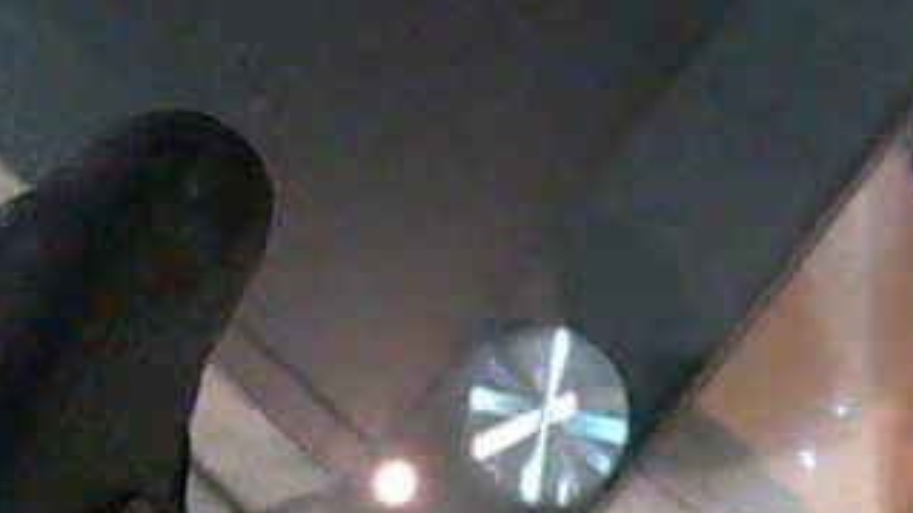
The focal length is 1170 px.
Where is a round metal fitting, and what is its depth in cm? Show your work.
Location: (548, 411)
Edges: (545, 328), (545, 508)
Size in pixels = 508 - 328 = 180 px
Actual size ~ 3.2 cm
Depth = focal length * actual size / size in pixels = 1170 * 3.2 / 180 = 20.8 cm
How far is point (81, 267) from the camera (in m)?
0.072
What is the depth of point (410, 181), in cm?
23.6
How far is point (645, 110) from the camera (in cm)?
23.3
